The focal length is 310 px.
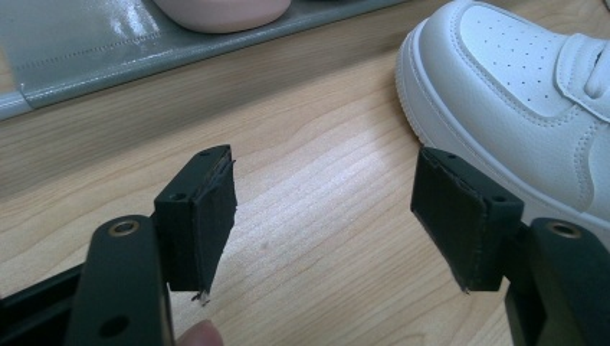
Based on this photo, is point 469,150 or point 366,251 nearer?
point 366,251

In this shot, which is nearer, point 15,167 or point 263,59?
point 15,167

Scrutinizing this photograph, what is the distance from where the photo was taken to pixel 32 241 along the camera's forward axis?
0.135 meters

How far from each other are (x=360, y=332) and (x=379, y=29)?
8.61 inches

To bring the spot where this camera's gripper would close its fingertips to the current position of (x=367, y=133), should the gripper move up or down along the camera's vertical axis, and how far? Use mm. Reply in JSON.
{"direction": "up", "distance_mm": 21}

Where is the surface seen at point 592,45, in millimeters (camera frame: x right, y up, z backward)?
(160, 71, -173)

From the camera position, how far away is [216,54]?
0.202m

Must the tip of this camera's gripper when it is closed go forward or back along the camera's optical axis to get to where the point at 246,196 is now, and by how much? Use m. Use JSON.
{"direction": "forward", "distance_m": 0.055}

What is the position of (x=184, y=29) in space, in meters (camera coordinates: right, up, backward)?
(-0.078, 0.093, -0.201)

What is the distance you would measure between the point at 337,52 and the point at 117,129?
153mm

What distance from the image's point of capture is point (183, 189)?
0.077 metres

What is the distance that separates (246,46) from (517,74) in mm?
166

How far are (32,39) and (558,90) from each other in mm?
294

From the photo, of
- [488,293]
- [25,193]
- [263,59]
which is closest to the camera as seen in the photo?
[25,193]

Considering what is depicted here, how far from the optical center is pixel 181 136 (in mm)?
172

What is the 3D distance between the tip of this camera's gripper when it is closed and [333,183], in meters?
0.071

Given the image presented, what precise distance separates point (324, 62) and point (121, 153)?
0.463 feet

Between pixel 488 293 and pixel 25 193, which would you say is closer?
pixel 25 193

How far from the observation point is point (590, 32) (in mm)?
314

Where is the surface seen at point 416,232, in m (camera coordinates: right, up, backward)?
(0.062, -0.033, -0.172)

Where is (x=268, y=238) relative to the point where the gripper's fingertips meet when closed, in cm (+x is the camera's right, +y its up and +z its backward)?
(-2.3, -3.7, -4.8)

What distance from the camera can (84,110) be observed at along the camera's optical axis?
16.8cm

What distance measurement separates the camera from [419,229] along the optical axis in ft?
0.570

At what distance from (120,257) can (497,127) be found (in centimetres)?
18.9

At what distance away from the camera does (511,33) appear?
186mm

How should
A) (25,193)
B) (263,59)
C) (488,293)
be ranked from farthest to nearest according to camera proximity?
(263,59), (488,293), (25,193)

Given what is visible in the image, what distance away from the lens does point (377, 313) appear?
0.149 meters
